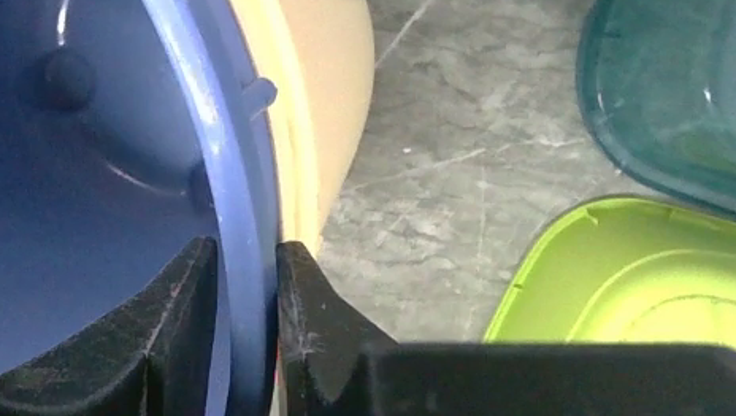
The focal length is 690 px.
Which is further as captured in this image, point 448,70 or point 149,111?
point 448,70

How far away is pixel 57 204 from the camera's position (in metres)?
0.26

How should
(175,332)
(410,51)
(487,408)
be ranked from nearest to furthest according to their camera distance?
(487,408), (175,332), (410,51)

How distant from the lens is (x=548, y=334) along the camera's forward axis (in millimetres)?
407

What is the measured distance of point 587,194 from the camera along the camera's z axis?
0.45 metres

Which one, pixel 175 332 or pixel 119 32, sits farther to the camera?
pixel 119 32

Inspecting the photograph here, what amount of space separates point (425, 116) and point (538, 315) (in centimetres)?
13.4

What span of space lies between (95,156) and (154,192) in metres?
0.03

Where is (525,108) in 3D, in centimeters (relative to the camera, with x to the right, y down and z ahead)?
(9.4, -6.1, 43.1)

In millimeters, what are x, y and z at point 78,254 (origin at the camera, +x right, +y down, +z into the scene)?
(-111, 18, 254)

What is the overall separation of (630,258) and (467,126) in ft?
0.38

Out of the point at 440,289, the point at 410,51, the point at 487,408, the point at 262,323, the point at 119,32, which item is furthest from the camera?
the point at 440,289

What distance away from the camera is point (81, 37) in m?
0.27

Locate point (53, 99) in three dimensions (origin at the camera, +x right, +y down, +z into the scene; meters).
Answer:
(-0.133, -0.046, 0.274)

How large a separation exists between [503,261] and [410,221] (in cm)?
6.4

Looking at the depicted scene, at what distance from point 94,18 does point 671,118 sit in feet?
1.11

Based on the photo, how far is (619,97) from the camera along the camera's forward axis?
0.43 meters

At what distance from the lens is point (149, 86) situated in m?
0.28

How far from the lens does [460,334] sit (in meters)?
0.46

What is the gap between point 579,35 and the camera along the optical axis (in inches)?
16.65

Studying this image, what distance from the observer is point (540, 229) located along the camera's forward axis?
0.45 metres

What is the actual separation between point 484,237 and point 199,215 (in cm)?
21.8

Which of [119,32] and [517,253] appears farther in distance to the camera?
[517,253]
